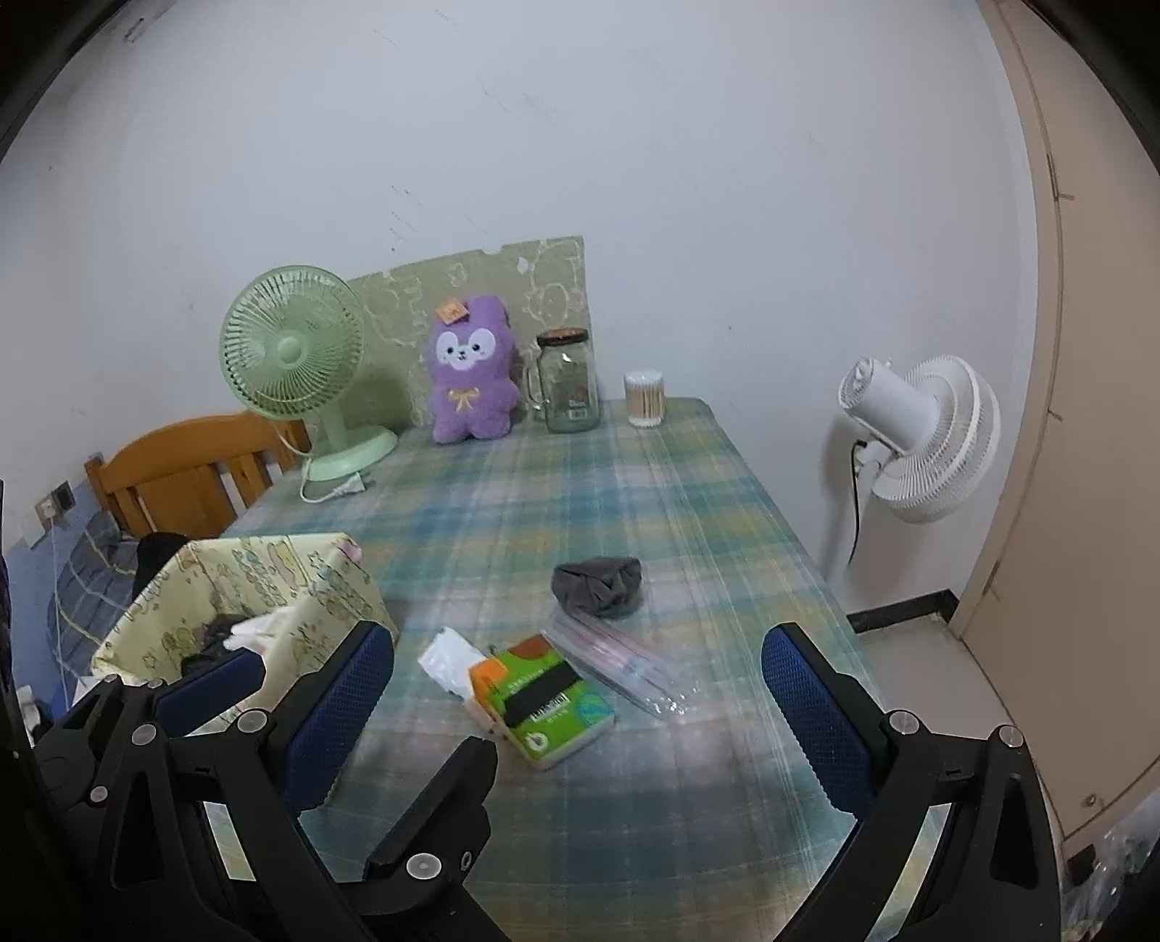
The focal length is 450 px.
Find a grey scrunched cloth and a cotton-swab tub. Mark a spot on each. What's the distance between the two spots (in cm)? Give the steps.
Grey scrunched cloth: at (597, 583), depth: about 28.4 cm
Cotton-swab tub: at (644, 399), depth: about 60.2 cm
Offset in the image plane: about 20.8 cm
Depth offset = 60.2 - 28.4 = 31.8 cm
Distance = sqrt(offset in the image plane^2 + depth offset^2) = sqrt(20.8^2 + 31.8^2) = 38.0 cm
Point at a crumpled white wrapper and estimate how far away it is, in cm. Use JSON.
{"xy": [450, 660], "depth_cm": 27.3}
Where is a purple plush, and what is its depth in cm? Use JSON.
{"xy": [472, 369], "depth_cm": 60.6}
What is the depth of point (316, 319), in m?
0.475
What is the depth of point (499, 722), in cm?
22.3
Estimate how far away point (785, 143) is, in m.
0.492
